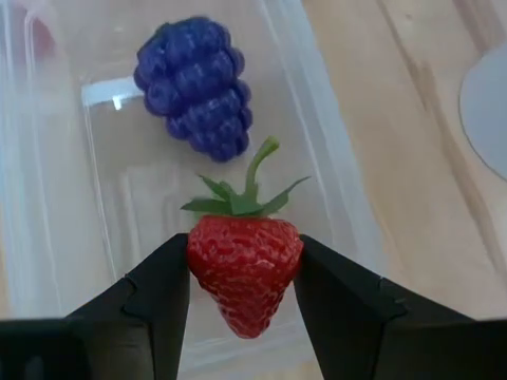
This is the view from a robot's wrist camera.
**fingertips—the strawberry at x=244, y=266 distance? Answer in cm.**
2.3 cm

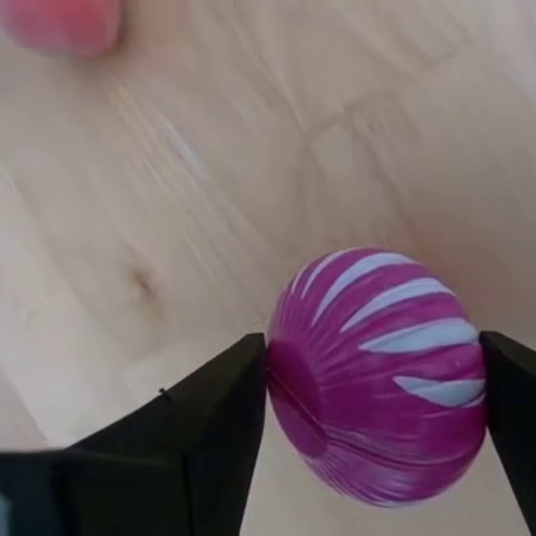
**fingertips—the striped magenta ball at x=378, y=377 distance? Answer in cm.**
2.3 cm

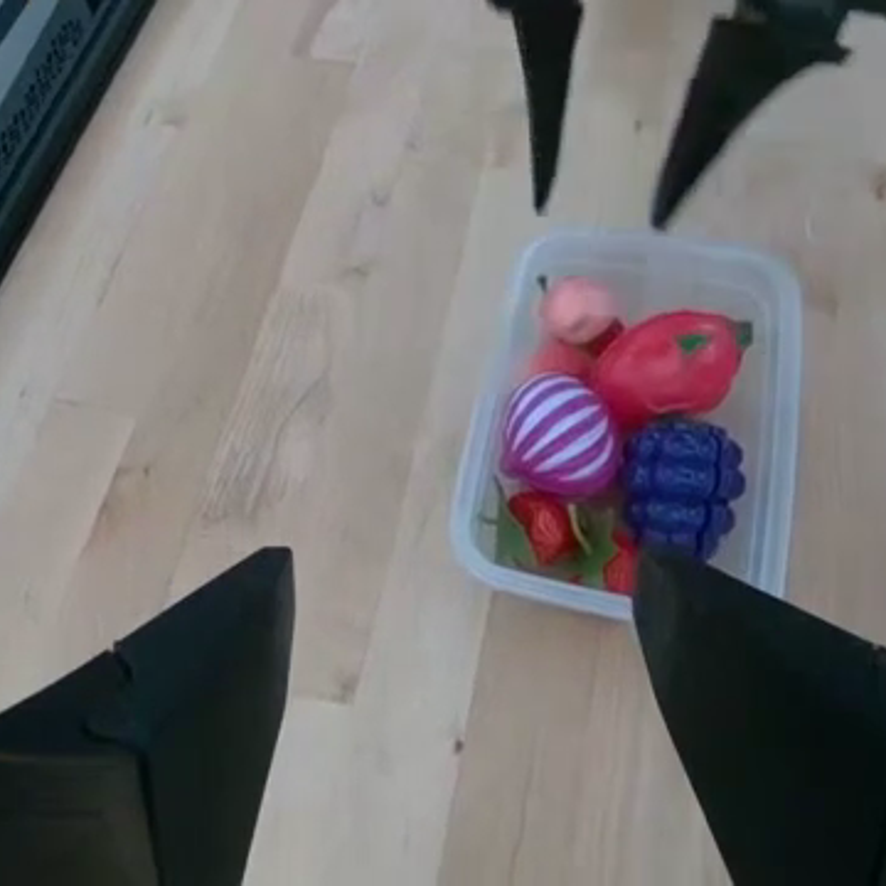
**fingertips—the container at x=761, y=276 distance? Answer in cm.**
29.4 cm

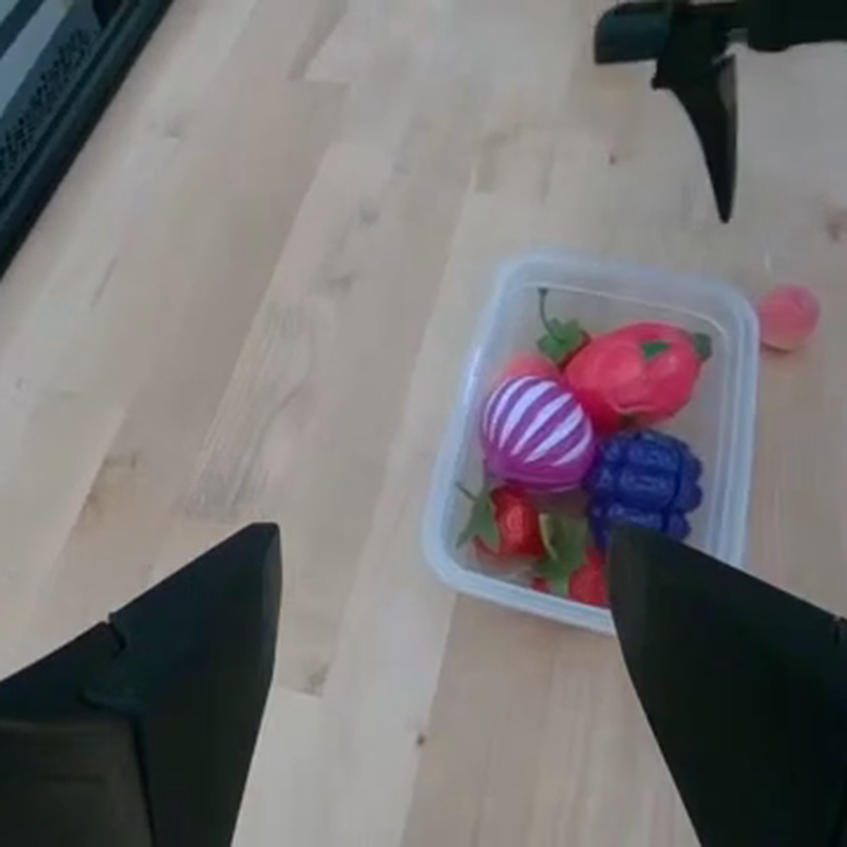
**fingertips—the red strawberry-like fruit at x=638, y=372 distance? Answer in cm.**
25.7 cm

